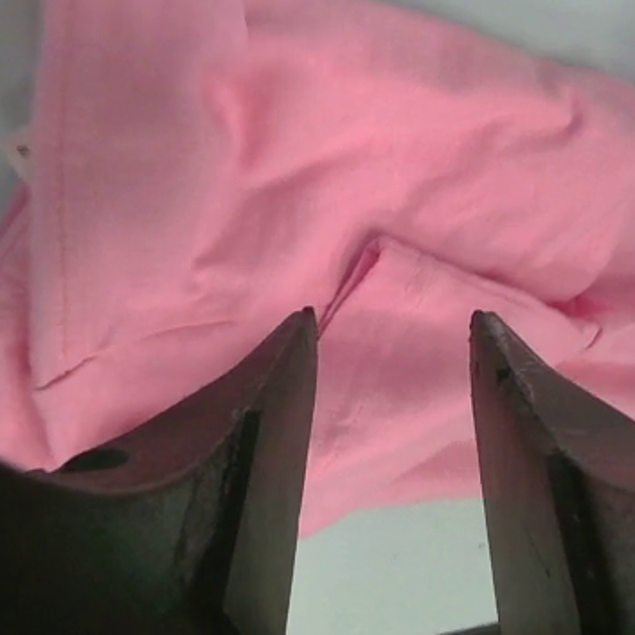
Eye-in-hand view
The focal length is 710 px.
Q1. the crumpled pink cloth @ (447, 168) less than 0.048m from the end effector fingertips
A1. no

